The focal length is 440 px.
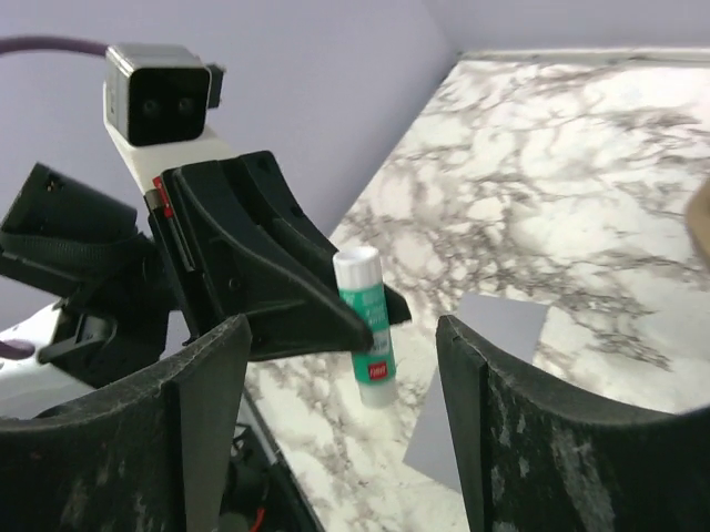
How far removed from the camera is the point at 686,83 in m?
0.50

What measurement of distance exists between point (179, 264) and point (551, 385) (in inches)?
7.27

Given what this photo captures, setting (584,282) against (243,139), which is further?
(243,139)

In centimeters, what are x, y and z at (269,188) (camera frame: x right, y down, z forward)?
(-4.6, -4.1, 22.4)

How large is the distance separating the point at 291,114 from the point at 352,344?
0.63 meters

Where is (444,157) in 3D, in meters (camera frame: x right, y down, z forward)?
(0.139, -0.180, 0.704)

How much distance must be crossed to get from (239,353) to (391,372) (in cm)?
8.0

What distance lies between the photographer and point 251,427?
2.293ft

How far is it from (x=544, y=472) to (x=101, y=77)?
0.70 meters

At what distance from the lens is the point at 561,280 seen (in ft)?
1.59

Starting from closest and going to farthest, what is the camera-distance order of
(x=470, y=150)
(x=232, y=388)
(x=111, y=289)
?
(x=232, y=388)
(x=111, y=289)
(x=470, y=150)

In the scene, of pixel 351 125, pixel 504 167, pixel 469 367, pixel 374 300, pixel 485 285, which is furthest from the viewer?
pixel 351 125

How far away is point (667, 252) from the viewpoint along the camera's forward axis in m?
0.43

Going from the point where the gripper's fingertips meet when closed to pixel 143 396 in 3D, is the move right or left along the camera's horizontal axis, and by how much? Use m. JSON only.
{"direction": "left", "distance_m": 0.035}

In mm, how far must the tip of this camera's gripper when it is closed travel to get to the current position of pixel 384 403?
67

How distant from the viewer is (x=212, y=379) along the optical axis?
112 millimetres

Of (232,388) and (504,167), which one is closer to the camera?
(232,388)

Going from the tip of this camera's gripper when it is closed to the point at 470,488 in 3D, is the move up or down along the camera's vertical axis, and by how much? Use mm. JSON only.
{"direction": "down", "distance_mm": 34}

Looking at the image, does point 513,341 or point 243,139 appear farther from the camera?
point 243,139

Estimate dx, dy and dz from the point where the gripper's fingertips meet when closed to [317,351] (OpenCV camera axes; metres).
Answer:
(-0.012, 0.018, 0.047)

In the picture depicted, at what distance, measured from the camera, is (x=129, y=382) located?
91 mm

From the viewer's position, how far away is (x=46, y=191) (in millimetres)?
239

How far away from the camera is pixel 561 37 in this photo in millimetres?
639

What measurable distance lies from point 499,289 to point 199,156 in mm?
405

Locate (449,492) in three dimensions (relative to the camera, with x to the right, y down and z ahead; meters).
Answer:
(0.097, 0.237, 0.457)

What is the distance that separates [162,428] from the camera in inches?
3.34

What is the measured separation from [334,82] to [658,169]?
1.674 feet
